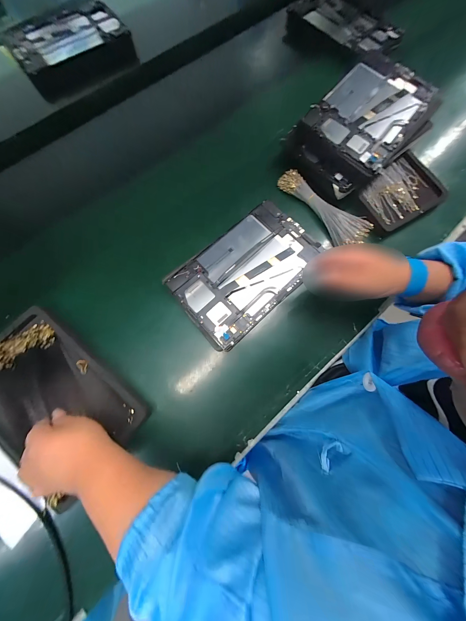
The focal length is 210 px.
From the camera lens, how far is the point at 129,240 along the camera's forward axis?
579 millimetres

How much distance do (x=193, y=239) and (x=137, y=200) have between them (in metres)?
0.161

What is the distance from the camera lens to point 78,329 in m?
0.343

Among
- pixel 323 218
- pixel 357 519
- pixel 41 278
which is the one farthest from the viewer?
pixel 41 278

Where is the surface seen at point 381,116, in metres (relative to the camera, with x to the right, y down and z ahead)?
(0.252, -0.330, 0.361)

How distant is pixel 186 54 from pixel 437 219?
27.08 inches

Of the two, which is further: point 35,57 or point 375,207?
point 35,57

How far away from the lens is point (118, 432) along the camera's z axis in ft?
0.964

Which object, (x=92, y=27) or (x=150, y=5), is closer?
(x=92, y=27)

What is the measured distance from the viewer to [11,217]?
47.4 centimetres

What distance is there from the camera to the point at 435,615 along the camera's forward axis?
0.099 meters

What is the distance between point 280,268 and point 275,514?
30.5cm

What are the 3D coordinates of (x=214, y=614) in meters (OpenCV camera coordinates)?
(-0.011, 0.189, 0.134)

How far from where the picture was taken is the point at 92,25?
48.5 centimetres

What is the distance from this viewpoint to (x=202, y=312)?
0.341 metres

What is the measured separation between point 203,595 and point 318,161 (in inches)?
20.81

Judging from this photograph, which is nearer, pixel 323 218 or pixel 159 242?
pixel 323 218

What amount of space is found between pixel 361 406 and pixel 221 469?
0.162 meters

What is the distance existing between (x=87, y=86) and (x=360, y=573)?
867 mm

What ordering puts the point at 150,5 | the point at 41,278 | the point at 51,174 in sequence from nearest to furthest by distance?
the point at 51,174 < the point at 41,278 < the point at 150,5

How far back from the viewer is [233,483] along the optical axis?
0.212 metres

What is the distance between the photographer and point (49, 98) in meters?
0.479

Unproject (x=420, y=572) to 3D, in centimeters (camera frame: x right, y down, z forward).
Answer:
(9.7, 13.5, 11.2)
